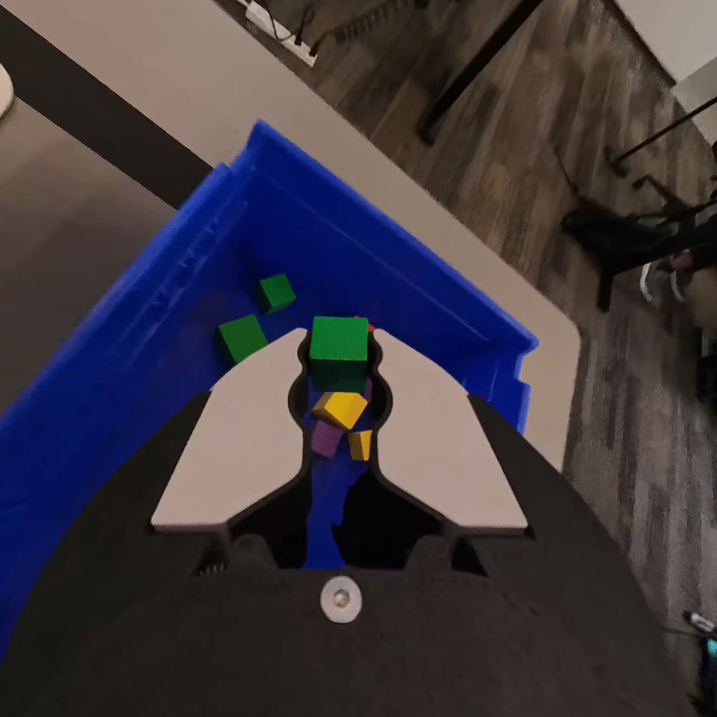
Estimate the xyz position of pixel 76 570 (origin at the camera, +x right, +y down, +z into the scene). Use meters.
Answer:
(-0.045, 0.034, 0.054)

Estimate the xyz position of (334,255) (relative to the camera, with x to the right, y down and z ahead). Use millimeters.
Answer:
(-17, -67, 226)

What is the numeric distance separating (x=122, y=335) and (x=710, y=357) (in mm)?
3185

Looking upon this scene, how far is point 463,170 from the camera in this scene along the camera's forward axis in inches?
63.53

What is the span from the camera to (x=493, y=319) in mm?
228

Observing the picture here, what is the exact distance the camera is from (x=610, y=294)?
1.951 meters

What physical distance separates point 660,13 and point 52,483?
15.629 feet

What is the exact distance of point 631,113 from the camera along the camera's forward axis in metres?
2.772

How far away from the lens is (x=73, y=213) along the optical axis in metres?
0.207

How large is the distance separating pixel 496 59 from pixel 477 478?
264.0 centimetres

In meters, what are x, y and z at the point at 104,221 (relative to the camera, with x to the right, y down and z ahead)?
(-0.164, -0.088, 0.215)

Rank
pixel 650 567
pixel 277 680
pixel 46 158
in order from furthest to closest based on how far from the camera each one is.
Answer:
pixel 650 567, pixel 46 158, pixel 277 680

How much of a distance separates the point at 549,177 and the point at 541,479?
2.389 m

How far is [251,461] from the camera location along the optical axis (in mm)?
74

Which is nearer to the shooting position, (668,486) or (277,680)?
(277,680)

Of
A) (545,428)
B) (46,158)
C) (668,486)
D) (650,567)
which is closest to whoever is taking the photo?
(46,158)

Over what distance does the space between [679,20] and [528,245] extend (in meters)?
3.064

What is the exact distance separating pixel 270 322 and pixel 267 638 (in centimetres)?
22.5

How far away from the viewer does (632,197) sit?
8.060ft

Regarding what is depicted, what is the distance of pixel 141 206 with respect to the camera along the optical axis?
228 millimetres

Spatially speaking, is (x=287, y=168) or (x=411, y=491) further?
(x=287, y=168)

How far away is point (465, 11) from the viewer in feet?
6.264
